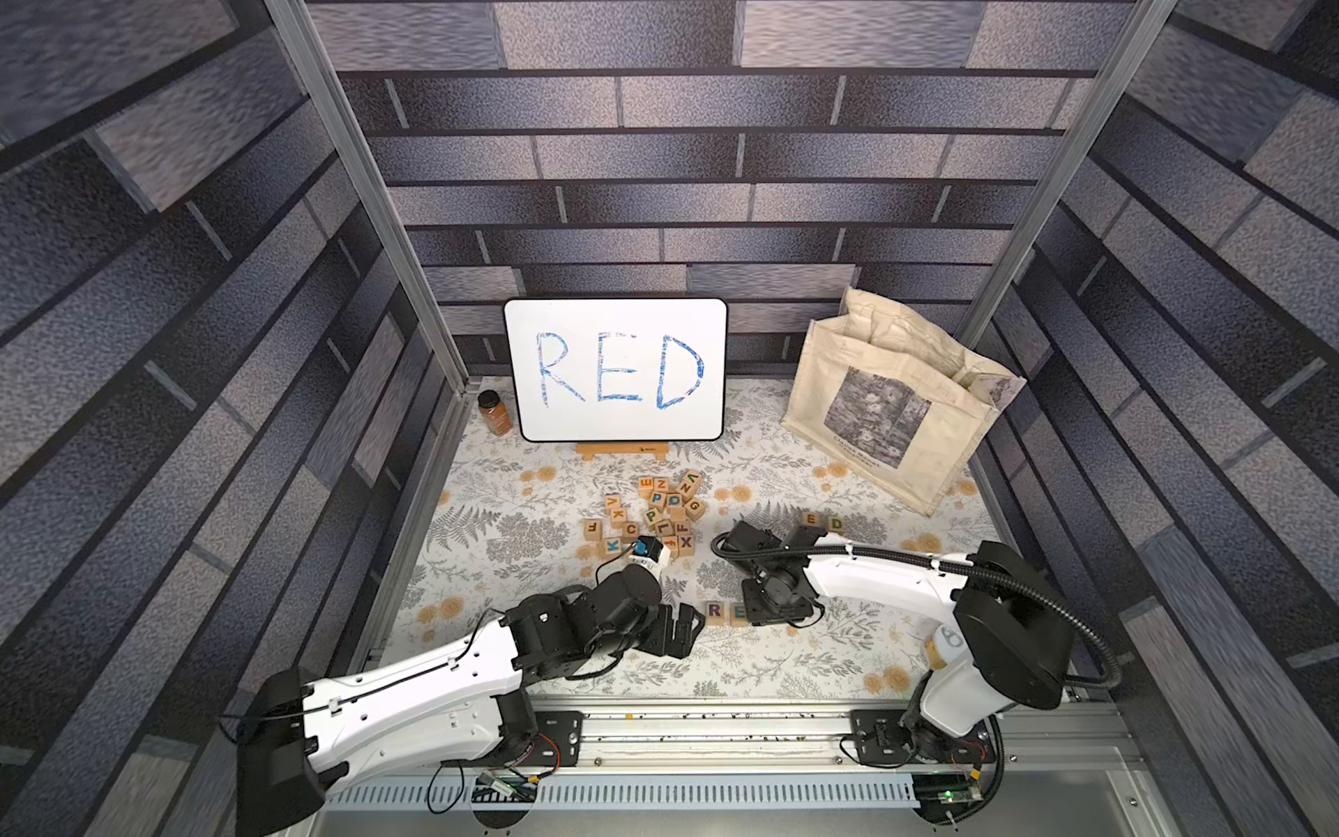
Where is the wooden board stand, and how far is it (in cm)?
(660, 450), 105.8 cm
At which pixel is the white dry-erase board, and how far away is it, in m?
(588, 369), 0.984 m
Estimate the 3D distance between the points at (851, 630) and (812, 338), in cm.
51.8
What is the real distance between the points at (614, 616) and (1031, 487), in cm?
85.2
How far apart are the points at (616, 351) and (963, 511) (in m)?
0.76
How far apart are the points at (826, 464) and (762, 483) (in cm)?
14.8
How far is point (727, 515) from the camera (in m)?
1.01
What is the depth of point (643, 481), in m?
1.02
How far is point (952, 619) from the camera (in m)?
0.46
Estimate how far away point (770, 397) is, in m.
1.20
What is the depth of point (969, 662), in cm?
54.1
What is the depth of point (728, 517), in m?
1.00
